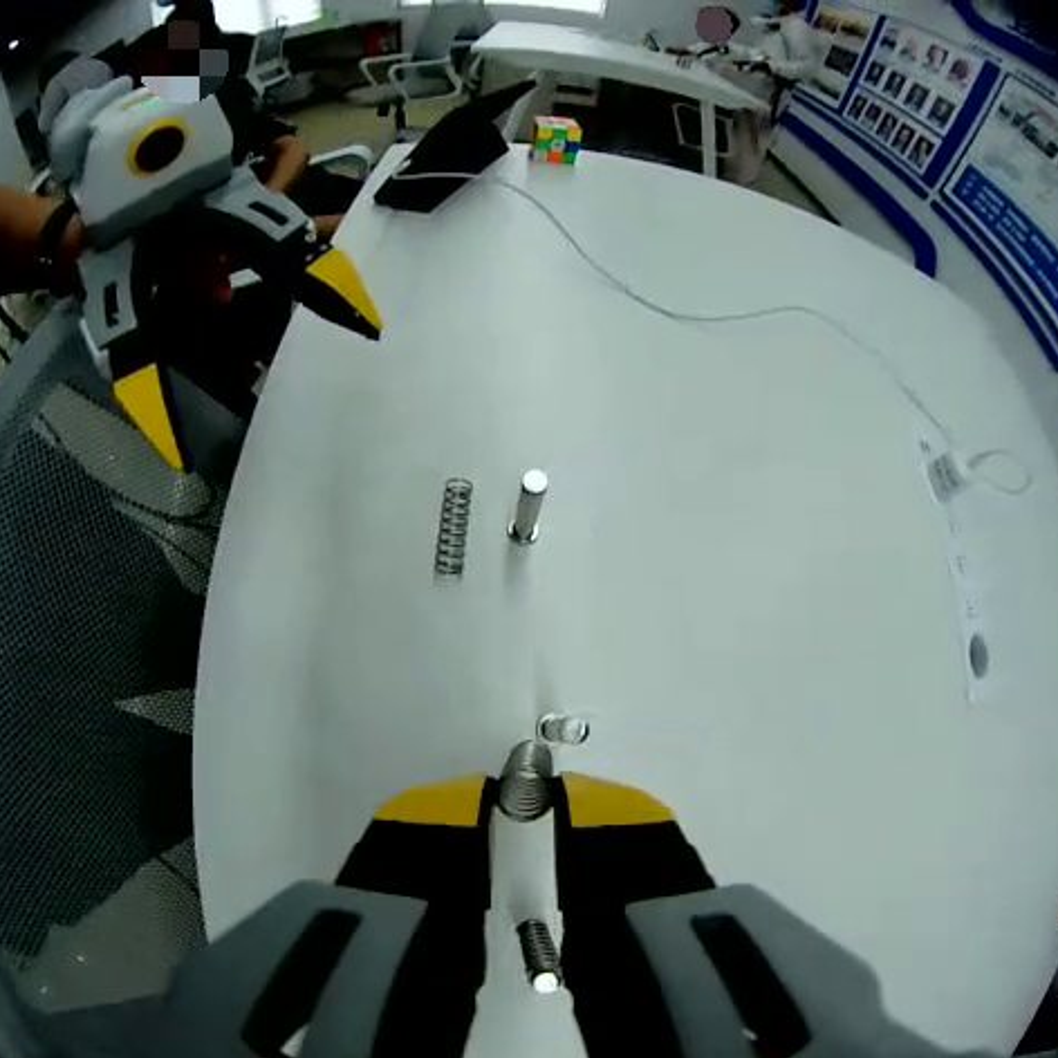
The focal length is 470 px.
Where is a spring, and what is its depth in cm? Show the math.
Location: (451, 550)
Edges: (447, 575), (458, 477)
Apparent size = sqrt((458 - 447)^2 + (575 - 477)^2) = 99 px
True size ≈ 5.5 cm
Distance from the camera = focal length * true size / apparent size = 470 * 5.5 / 99 = 26.1 cm
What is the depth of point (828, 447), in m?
0.317
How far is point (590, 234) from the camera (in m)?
0.383
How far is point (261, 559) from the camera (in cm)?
24.4
